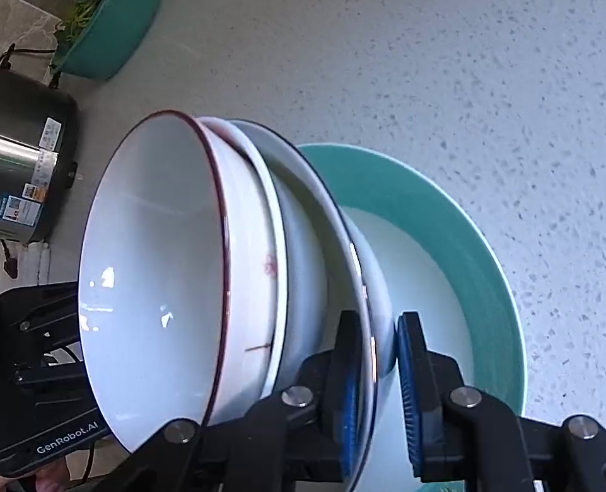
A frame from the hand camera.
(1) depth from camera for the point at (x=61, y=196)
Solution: 45.5 cm
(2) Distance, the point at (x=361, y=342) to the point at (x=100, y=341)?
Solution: 11.5 cm
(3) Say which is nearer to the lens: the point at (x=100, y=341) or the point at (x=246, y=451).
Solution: the point at (x=246, y=451)
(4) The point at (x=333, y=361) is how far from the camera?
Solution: 9.3 cm
